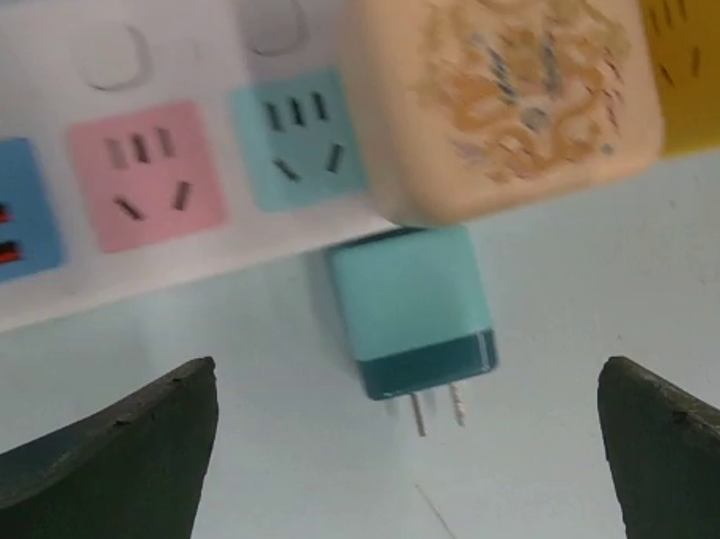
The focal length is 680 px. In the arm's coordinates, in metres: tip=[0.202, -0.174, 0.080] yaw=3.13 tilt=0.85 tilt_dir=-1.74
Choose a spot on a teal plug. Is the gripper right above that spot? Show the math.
Teal plug: at (415, 311)
Going straight down, the gripper lands at: (379, 355)
Offset right in the image ≈ 0.011 m
Offset up in the image ≈ 0.013 m
Image right, in the arm's axes = (cos(yaw), sin(yaw)) = (cos(3.13), sin(3.13)) = (-1.000, 0.012)
Image up, in the arm's axes = (-sin(yaw), cos(yaw)) = (-0.012, -1.000)
Move = offset right × image right + offset up × image up = 0.011 × (-1.000, 0.012) + 0.013 × (-0.012, -1.000) = (-0.011, -0.013) m
Target = tip + move = (0.202, -0.174) + (-0.011, -0.013) = (0.191, -0.187) m
Distance to move = √((-0.011)² + (-0.013)²) = 0.017 m
Lined up (within 0.02 m)? 0.017 < 0.02, so yes
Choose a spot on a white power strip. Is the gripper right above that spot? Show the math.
White power strip: at (91, 150)
Going straight down, the gripper lands at: (379, 355)
Offset right in the image ≈ -0.075 m
Offset up in the image ≈ 0.055 m
Image right, in the arm's axes = (cos(yaw), sin(yaw)) = (cos(3.13), sin(3.13)) = (-1.000, 0.012)
Image up, in the arm's axes = (-sin(yaw), cos(yaw)) = (-0.012, -1.000)
Move = offset right × image right + offset up × image up = -0.075 × (-1.000, 0.012) + 0.055 × (-0.012, -1.000) = (0.074, -0.056) m
Target = tip + move = (0.202, -0.174) + (0.074, -0.056) = (0.276, -0.230) m
Distance to move = √(0.074² + (-0.056)²) = 0.093 m
Lined up (within 0.02 m)? 0.093 ≥ 0.02, so no
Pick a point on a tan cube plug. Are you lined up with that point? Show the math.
Tan cube plug: at (494, 57)
Going straight down, the gripper lands at: (379, 355)
Offset right in the image ≈ 0.013 m
Offset up in the image ≈ 0.065 m
Image right, in the arm's axes = (cos(yaw), sin(yaw)) = (cos(3.13), sin(3.13)) = (-1.000, 0.012)
Image up, in the arm's axes = (-sin(yaw), cos(yaw)) = (-0.012, -1.000)
Move = offset right × image right + offset up × image up = 0.013 × (-1.000, 0.012) + 0.065 × (-0.012, -1.000) = (-0.014, -0.065) m
Target = tip + move = (0.202, -0.174) + (-0.014, -0.065) = (0.188, -0.239) m
Distance to move = √((-0.014)² + (-0.065)²) = 0.066 m
Lined up (within 0.02 m)? 0.066 ≥ 0.02, so no
